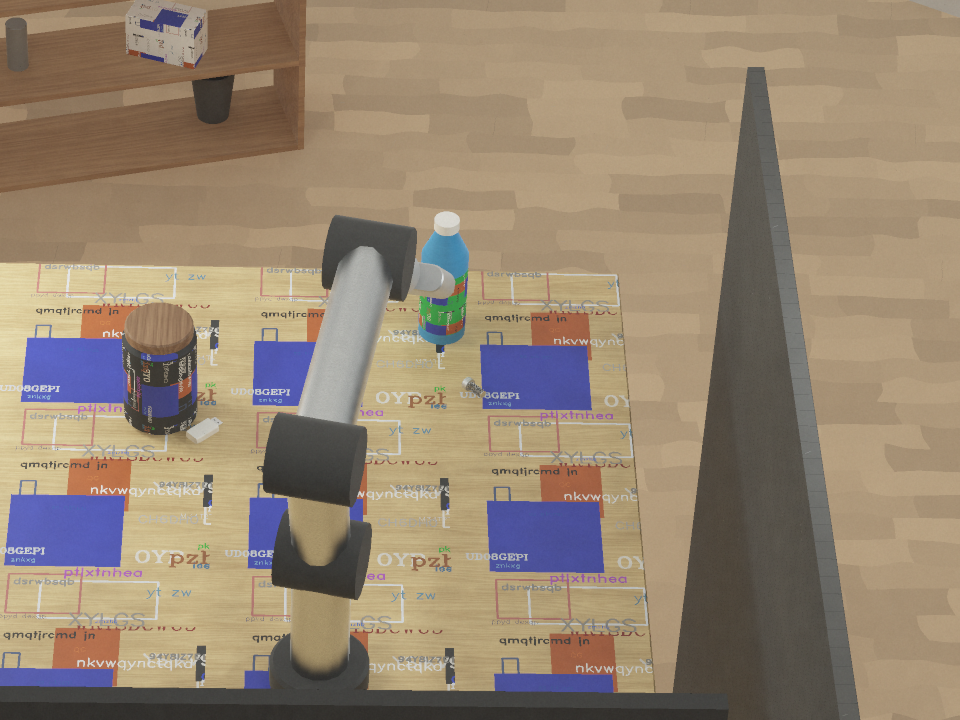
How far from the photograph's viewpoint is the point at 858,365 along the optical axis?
5.72m

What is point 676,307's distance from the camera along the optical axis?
5805mm

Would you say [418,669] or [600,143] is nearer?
[418,669]

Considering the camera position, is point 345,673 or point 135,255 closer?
point 345,673

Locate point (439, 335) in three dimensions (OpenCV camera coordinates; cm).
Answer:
(-4.9, -3.0, 426.1)

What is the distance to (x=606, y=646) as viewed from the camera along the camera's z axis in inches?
153.76

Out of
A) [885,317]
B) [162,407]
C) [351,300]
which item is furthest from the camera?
[885,317]

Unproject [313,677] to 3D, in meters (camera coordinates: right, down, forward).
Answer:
(-0.179, 0.341, 3.796)

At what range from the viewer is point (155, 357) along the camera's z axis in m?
4.04

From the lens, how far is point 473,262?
5.87 metres

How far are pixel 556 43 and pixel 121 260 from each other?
974mm

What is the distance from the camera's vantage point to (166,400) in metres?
4.08

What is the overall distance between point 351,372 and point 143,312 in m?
0.49

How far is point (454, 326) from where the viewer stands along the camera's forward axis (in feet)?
13.96

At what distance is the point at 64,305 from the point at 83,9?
213.9cm

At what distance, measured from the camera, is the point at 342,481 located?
11.574 ft

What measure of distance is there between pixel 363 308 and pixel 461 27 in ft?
8.73
